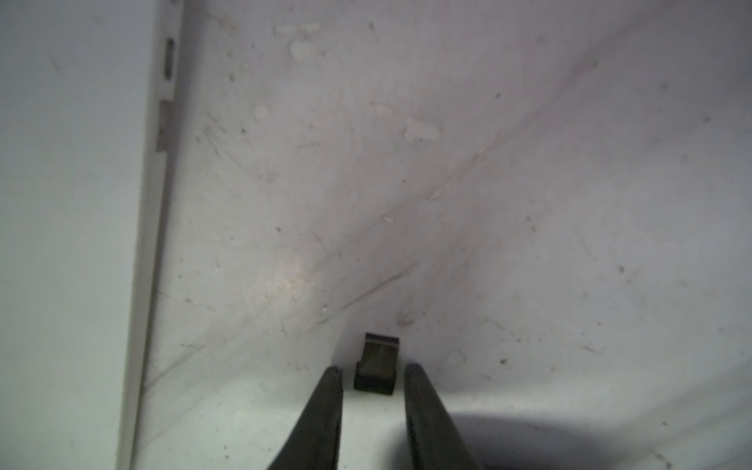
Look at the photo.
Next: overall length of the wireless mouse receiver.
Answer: 2 cm
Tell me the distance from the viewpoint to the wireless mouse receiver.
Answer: 9 cm
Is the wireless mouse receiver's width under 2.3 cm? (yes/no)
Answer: yes
